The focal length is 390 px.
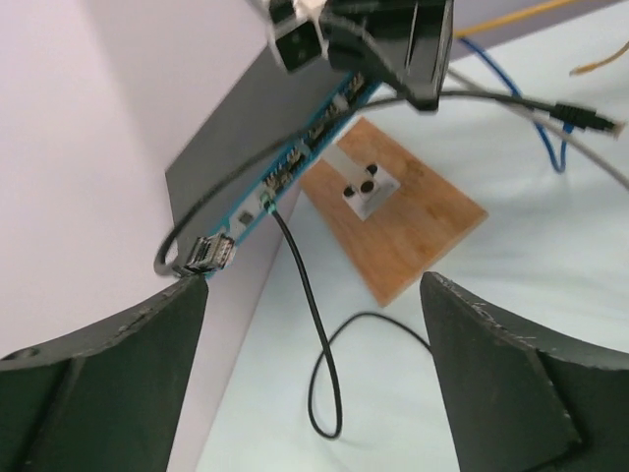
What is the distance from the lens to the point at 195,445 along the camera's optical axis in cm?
69.1

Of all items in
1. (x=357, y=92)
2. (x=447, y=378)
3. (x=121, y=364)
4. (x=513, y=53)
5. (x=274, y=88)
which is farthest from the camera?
(x=513, y=53)

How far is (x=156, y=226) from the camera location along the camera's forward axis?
66.6cm

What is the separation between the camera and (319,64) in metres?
0.483

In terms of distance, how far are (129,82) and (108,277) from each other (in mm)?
329

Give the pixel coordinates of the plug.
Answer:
[212,253]

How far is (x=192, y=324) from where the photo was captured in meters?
0.132

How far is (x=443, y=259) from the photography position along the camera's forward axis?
23.52 inches

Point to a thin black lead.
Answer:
(301, 266)

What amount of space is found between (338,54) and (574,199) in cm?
39.4

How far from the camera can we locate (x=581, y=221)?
49.9cm

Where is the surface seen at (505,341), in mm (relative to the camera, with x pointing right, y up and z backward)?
(42, -23, -85)

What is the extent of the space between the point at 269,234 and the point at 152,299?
2.423 ft

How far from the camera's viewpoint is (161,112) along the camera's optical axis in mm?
684

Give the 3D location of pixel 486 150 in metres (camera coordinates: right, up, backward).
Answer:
(0.286, 0.149, -0.645)

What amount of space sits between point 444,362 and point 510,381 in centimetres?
4.3

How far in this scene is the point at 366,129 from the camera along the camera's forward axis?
2.846 feet

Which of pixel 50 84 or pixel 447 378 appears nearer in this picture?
pixel 447 378

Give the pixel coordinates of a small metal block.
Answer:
(365,187)

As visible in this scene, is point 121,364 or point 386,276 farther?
point 386,276
